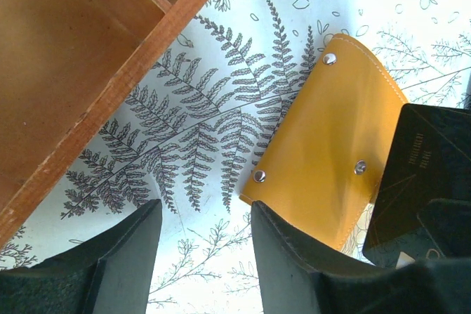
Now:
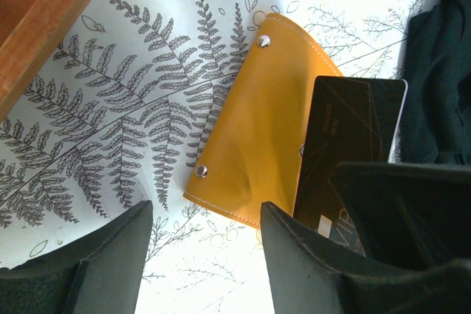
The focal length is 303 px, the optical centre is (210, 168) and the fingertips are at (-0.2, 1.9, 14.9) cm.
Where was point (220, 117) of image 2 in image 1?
[282, 128]
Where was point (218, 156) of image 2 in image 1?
[277, 163]
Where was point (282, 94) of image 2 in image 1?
[343, 110]
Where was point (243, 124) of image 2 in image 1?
[304, 137]
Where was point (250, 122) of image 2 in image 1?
[310, 135]
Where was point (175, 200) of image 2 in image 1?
[237, 204]
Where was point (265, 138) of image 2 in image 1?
[324, 151]
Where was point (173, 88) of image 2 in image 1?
[246, 100]
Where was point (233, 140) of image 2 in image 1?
[292, 150]
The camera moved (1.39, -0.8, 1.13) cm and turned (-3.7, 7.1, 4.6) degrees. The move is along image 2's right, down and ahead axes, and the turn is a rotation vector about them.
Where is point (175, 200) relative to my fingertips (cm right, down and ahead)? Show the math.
Match in image 1: (237, 204)
Lens distortion: small
Corrected for the turn = (237, 204) rotated by (3.7, -7.1, -4.6) degrees = (201, 183)
Shift in x = 201 - 175 = 26 px
Pixels from centre = 201 - 210 = -9 px
Depth = (focal length · move right - pixels from centre · move ahead) / shift = (303 · 1.39 - (-9) · 1.13) / 26 = (421.17 - (-10.17)) / 26 = 431.34 / 26 = 16.6 cm
Right of the camera = (x - centre x) · depth / focal length = (175 - 210) · 16.6 / 303 = -1.9 cm
Down from the camera = (y - centre y) · depth / focal length = (200 - 168) · 16.6 / 303 = 1.8 cm
From the fingertips = (right, down, depth) - fingertips = (-1.9, 1.8, 16.6) - (-0.2, 1.9, 14.9) = (-1.7, -0.1, 1.7) cm
Between the fingers? maybe
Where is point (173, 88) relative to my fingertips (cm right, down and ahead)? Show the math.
Match in image 1: (246, 100)
Lens distortion: small
Corrected for the turn = (246, 100) rotated by (3.7, -7.1, -4.6) degrees = (202, 78)
Shift in x = 202 - 173 = 29 px
Pixels from centre = 202 - 210 = -8 px
Depth = (focal length · move right - pixels from centre · move ahead) / shift = (303 · 1.39 - (-8) · 1.13) / 29 = (421.17 - (-9.04)) / 29 = 430.21 / 29 = 14.8 cm
Right of the camera = (x - centre x) · depth / focal length = (173 - 210) · 14.8 / 303 = -1.8 cm
Down from the camera = (y - centre y) · depth / focal length = (88 - 168) · 14.8 / 303 = -3.9 cm
From the fingertips = (right, down, depth) - fingertips = (-1.8, -3.9, 14.8) - (-0.2, 1.9, 14.9) = (-1.6, -5.8, -0.1) cm
Between the fingers? no
